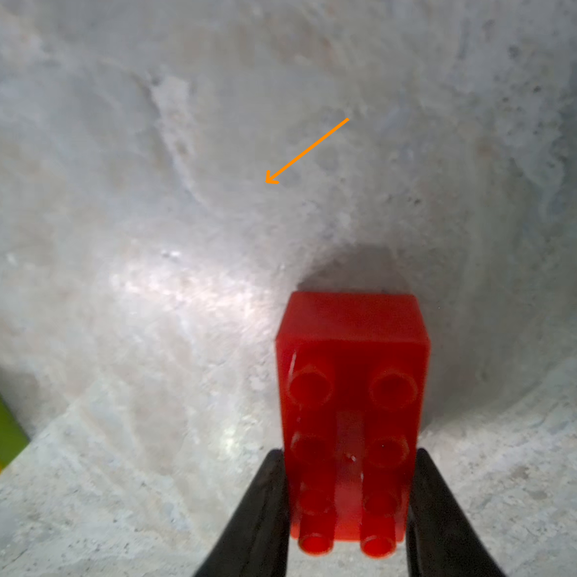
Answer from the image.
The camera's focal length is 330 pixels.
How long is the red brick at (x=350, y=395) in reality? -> 6.4 cm.
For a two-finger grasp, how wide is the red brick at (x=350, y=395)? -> 3.1 cm.
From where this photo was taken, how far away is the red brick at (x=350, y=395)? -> 7.2 cm.
